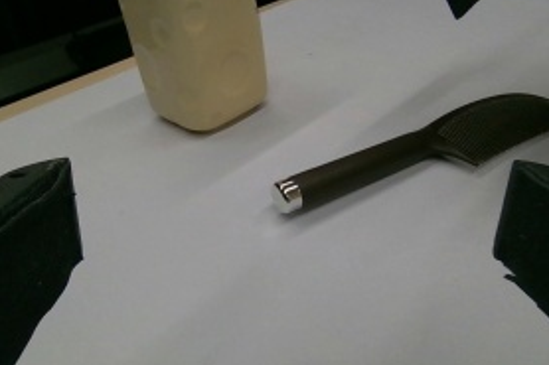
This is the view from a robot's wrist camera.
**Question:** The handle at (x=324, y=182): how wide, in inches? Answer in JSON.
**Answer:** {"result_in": 0.8}

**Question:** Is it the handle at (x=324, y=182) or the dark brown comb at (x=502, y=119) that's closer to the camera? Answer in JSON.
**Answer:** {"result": "handle"}

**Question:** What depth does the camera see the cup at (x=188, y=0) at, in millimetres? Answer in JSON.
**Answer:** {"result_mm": 276}

